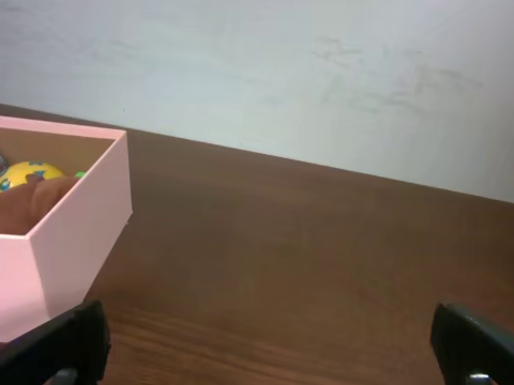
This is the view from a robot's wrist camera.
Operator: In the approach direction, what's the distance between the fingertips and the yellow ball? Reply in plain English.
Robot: Still 0.254 m.
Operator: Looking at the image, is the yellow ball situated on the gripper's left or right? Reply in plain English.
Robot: My answer: left.
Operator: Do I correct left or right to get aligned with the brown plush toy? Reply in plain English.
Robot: My answer: left.
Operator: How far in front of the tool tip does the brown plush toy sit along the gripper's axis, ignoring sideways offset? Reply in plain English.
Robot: Approx. 0.170 m.
